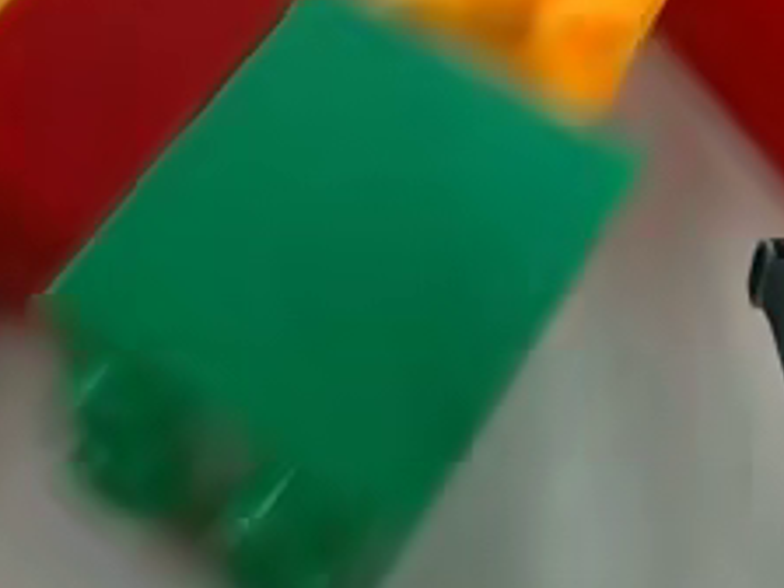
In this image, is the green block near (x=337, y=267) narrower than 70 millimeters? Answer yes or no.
Yes
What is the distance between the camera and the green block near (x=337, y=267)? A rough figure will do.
It's 10 centimeters away.
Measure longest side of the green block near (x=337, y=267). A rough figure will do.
I make the green block near (x=337, y=267) about 5 centimeters.
